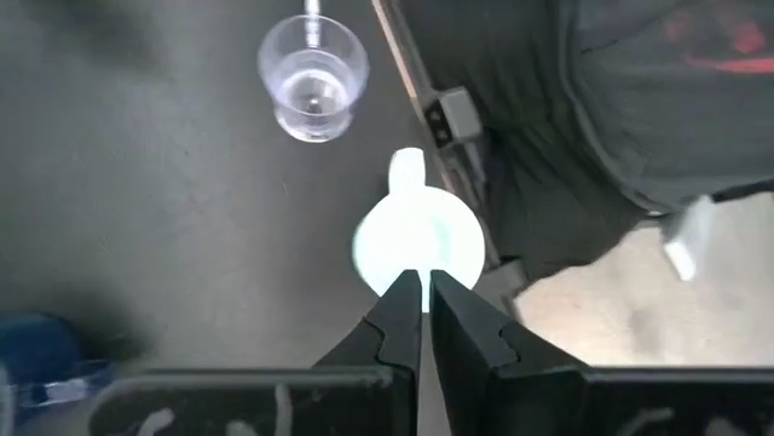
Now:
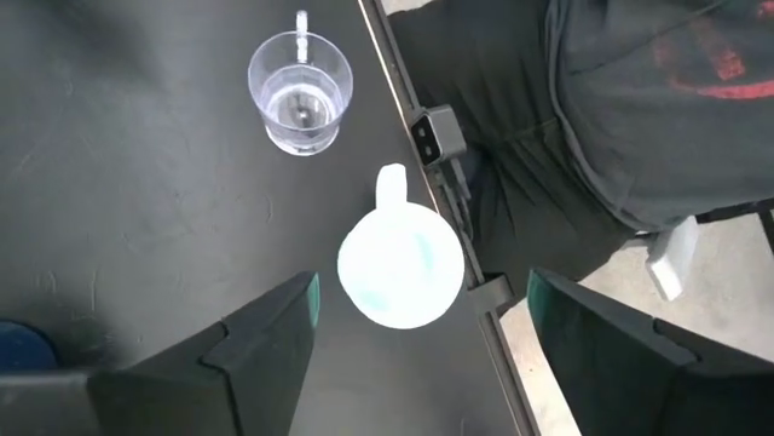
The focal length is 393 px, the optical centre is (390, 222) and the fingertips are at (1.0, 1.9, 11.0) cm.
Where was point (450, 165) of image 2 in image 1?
[464, 148]
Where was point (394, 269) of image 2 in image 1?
[413, 252]
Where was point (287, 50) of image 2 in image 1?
[299, 34]
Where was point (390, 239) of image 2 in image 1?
[407, 222]
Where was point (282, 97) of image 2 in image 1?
[294, 82]
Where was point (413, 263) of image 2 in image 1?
[431, 246]
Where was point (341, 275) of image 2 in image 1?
[356, 261]
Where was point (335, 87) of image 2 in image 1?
[347, 72]
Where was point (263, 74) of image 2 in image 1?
[274, 60]
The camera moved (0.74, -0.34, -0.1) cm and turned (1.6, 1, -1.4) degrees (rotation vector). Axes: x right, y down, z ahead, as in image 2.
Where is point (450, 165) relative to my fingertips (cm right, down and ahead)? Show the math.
In image 1: (464, 148)
Lens distortion: small
Corrected for the turn = (464, 148) rotated by (-1.6, -1, 1.4) degrees = (458, 161)
Disparity in x = 458 − 450 = 8 px, too small to triangulate
Depth ≈ 35.5 cm
Right of the camera = (x − centre x) × depth / focal length = (450 − 390) × 35.5 / 393 = 5.4 cm
Down from the camera = (y − centre y) × depth / focal length = (165 − 222) × 35.5 / 393 = -5.1 cm
Offset = (right, down, depth) − fingertips = (5.4, -5.1, 35.5) − (1.0, 1.9, 11.0) = (4.4, -7.0, 24.5) cm
If I closed now, would that point be between the fingertips? no
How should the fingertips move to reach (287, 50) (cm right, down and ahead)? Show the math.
In image 1: (299, 34)
Lens distortion: small
Corrected for the turn = (299, 34) rotated by (-1.6, -1, 1.4) degrees = (297, 44)
Disparity in x = 297 − 287 = 10 px
Pixels from centre = 297 − 390 = -93 px
Depth = (focal length × move right − pixels from centre × move ahead) / disparity = (393 × 0.74 − (-93) × (-0.1)) / 10 = (290.82 − 9.3) / 10 = 281.52 / 10 = 28.2 cm
Right of the camera = (x − centre x) × depth / focal length = (287 − 390) × 28.2 / 393 = -7.4 cm
Down from the camera = (y − centre y) × depth / focal length = (50 − 222) × 28.2 / 393 = -12.3 cm
Offset = (right, down, depth) − fingertips = (-7.4, -12.3, 28.2) − (1.0, 1.9, 11.0) = (-8.4, -14.2, 17.2) cm
If I closed now, would that point be between the fingertips? no
